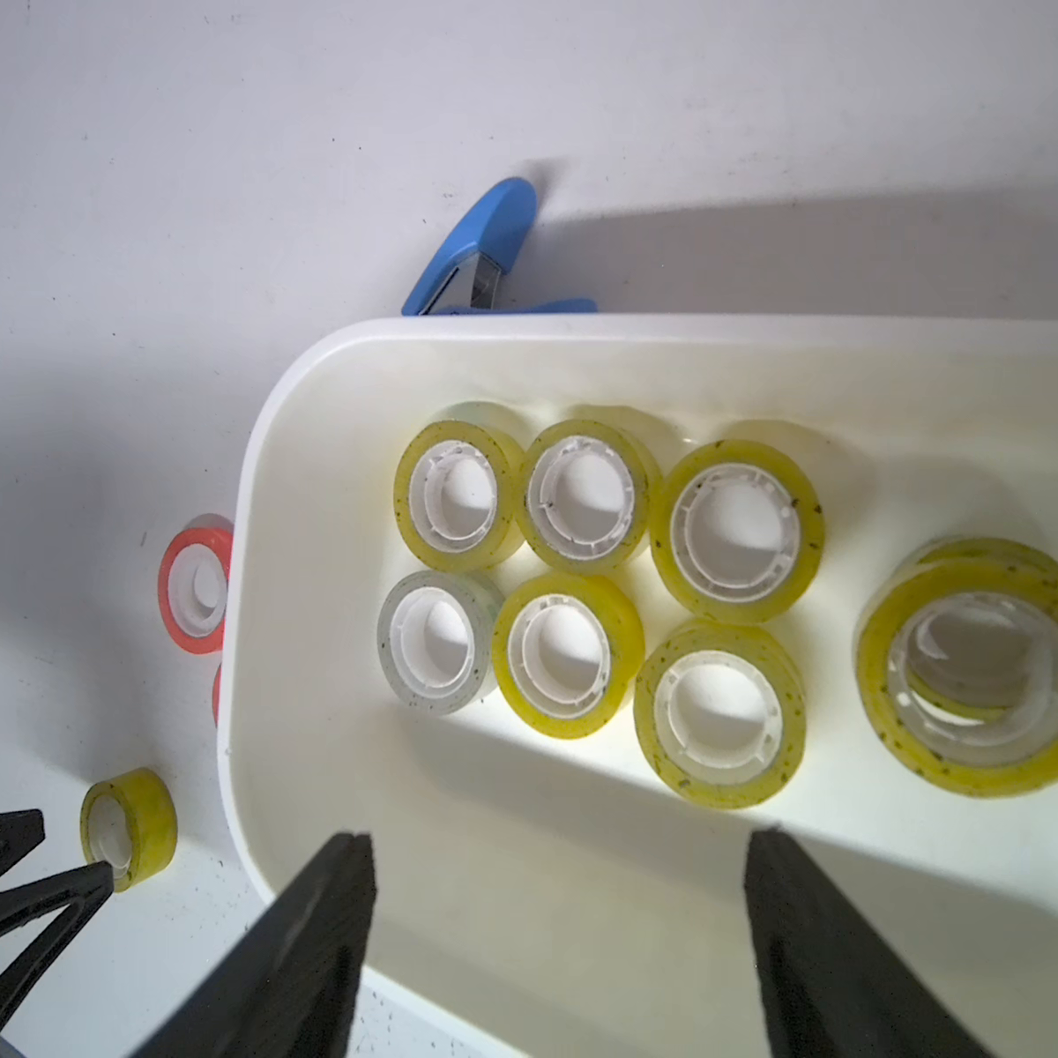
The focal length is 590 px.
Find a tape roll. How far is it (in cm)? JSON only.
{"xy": [566, 633], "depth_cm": 20.6}
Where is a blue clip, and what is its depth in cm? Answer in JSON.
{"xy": [455, 288], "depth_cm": 20.6}
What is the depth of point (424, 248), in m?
0.23
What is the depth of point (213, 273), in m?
0.28
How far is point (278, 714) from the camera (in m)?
0.19
